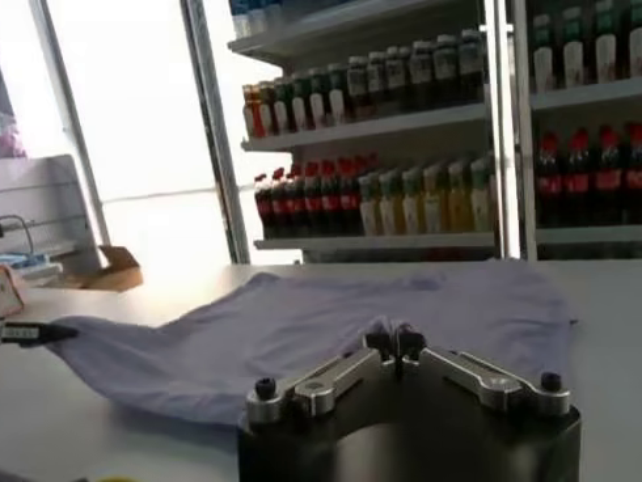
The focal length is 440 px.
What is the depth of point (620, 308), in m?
0.523
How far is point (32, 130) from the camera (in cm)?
292.7
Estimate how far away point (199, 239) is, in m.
2.633
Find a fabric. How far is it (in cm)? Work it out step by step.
Pixel: (182, 368)
Endpoints: (77, 373), (564, 302)
Apparent span = √((564 - 77)² + (373 - 302)²) = 492 px
Physical span ≈ 57.1 cm
Depth = focal length × physical span / apparent span = 440 × 57.1 / 492 = 51.1 cm
